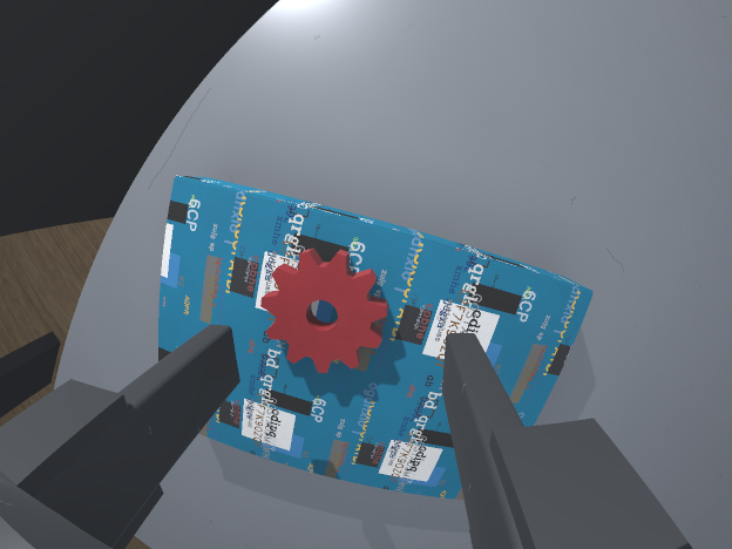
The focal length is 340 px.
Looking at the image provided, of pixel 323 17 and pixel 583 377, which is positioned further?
pixel 583 377

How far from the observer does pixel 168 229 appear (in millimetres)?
137

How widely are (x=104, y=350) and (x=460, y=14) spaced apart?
29.9 centimetres

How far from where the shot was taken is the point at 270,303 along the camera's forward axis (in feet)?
0.43

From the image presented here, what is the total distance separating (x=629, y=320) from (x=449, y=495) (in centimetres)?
14.4

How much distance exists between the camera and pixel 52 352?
47.23 inches

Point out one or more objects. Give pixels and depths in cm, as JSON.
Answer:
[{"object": "book", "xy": [392, 381], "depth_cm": 14.3}, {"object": "gear", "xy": [330, 289], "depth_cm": 12.7}]

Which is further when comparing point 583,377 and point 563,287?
point 583,377

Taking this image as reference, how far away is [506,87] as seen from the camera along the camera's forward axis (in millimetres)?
140

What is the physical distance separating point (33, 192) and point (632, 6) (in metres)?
0.78

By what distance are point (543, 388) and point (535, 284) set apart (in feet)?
0.17

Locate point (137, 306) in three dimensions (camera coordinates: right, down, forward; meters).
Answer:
(-0.142, 0.020, 0.181)

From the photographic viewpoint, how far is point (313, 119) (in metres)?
0.15

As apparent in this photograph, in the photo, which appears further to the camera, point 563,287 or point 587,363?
point 587,363

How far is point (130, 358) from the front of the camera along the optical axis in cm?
19.1

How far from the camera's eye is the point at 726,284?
0.15m

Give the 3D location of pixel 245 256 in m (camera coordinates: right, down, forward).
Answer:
(-0.050, -0.007, 0.136)

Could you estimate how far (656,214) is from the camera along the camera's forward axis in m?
0.14
